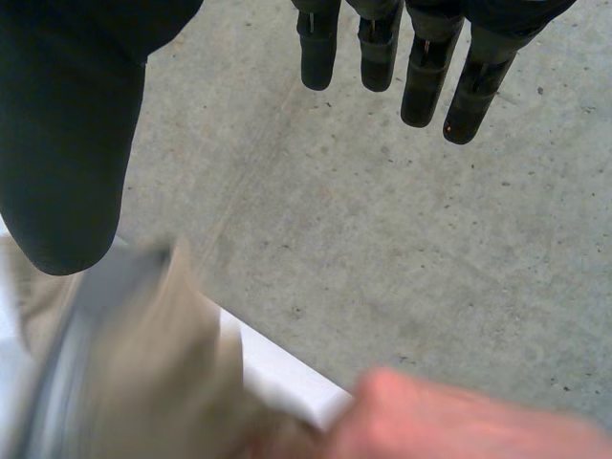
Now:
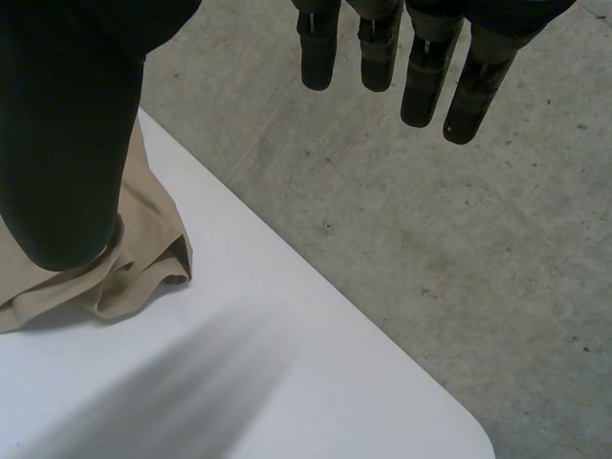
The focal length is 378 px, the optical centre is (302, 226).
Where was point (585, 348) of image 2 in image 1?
[565, 388]
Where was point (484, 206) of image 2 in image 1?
[439, 267]
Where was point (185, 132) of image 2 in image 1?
[144, 240]
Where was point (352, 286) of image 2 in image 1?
[332, 366]
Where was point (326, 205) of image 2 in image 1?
[292, 289]
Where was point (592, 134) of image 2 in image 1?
[516, 189]
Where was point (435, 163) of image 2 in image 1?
[386, 234]
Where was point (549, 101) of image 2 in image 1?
[473, 166]
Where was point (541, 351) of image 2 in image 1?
[526, 398]
